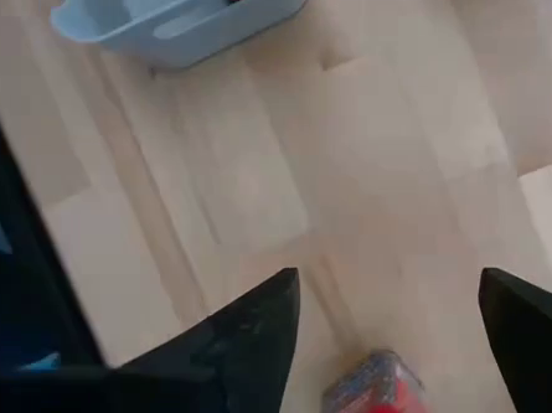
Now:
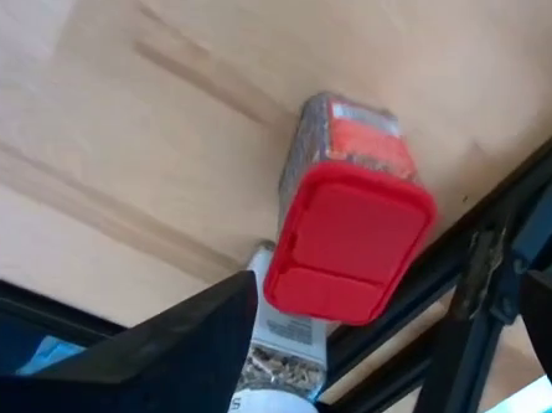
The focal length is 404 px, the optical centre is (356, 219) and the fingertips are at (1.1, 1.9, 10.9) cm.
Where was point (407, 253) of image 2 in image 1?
out of view
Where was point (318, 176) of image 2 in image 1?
out of view
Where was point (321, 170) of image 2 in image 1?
[387, 411]
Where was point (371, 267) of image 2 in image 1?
out of view
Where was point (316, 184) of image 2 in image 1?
out of view
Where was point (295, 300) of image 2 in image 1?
out of view
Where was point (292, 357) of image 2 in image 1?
out of view
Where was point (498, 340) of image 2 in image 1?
out of view
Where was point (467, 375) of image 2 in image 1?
out of view
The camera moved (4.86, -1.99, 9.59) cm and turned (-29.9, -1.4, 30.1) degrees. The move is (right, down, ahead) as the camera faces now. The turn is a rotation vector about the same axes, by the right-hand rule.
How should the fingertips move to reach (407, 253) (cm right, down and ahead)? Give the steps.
Same point in image 1: out of view, so can't triangulate
Estimated depth: about 15.1 cm
Right of the camera = (x - centre x) * depth / focal length = (407 - 356) * 15.1 / 404 = 1.9 cm
Down from the camera = (y - centre y) * depth / focal length = (253 - 219) * 15.1 / 404 = 1.3 cm
Offset = (right, down, depth) - fingertips = (1.9, 1.3, 15.1) - (1.1, 1.9, 10.9) = (0.8, -0.6, 4.2) cm
Between the fingers? no
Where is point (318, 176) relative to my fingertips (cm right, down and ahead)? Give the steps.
Same point in image 1: out of view, so can't triangulate
Estimated depth: about 13.0 cm
Right of the camera = (x - centre x) * depth / focal length = (318 - 356) * 13.0 / 404 = -1.2 cm
Down from the camera = (y - centre y) * depth / focal length = (176 - 219) * 13.0 / 404 = -1.4 cm
Offset = (right, down, depth) - fingertips = (-1.2, -1.4, 13.0) - (1.1, 1.9, 10.9) = (-2.3, -3.3, 2.1) cm
Between the fingers? no
